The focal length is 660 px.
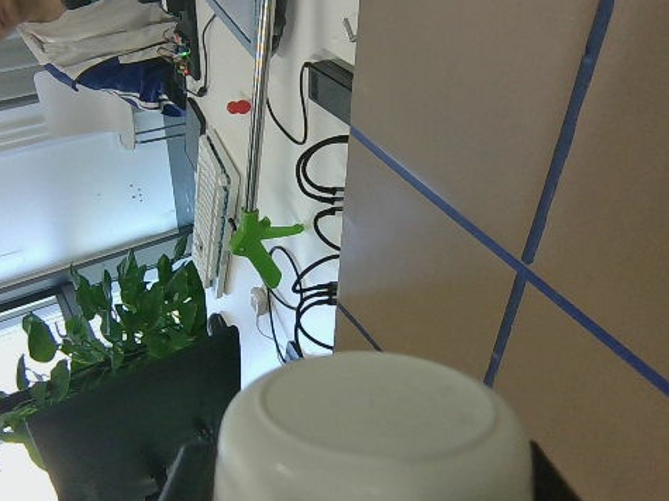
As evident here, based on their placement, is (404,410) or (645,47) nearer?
(404,410)

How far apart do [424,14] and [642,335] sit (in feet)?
0.92

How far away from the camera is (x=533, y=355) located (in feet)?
1.72

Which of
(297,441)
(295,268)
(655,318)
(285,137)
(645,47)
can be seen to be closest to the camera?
(297,441)

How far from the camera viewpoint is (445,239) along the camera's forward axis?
574mm

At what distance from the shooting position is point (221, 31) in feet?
3.36

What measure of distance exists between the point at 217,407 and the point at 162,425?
0.324 feet

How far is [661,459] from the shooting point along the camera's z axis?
1.461ft

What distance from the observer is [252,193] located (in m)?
0.91

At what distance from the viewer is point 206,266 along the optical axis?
1438mm

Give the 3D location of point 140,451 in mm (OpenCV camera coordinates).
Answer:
(-307, 317, 1032)

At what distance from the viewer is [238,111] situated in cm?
103.1

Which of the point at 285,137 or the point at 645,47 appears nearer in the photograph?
the point at 645,47

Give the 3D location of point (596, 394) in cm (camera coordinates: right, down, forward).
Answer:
(18.7, 10.3, 47.7)

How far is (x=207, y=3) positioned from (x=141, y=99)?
657 mm

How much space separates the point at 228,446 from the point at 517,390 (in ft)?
1.57

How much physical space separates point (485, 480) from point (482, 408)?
1.7 cm

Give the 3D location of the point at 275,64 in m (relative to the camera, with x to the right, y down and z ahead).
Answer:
(-0.083, -0.261, 0.909)

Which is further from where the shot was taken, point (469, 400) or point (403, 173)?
point (403, 173)

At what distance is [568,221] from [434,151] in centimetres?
14.0

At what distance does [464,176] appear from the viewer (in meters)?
0.53

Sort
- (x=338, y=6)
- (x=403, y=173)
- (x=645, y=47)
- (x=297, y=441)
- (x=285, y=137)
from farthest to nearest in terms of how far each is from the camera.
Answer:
(x=285, y=137), (x=338, y=6), (x=403, y=173), (x=645, y=47), (x=297, y=441)

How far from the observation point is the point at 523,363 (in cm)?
53.6
